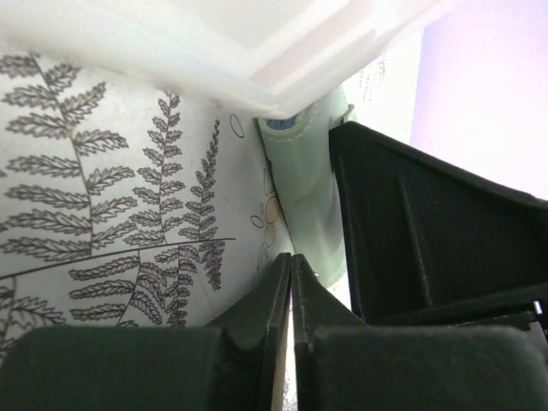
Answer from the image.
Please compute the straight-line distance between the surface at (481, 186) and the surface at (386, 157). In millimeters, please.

Around 34 millimeters

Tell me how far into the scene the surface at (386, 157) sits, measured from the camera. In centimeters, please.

Around 13.2 centimeters

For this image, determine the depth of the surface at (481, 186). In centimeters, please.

Around 10.9 centimeters

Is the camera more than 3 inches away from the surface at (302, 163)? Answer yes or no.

Yes

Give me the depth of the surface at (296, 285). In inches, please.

Around 4.0 inches

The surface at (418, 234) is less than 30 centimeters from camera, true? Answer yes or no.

Yes

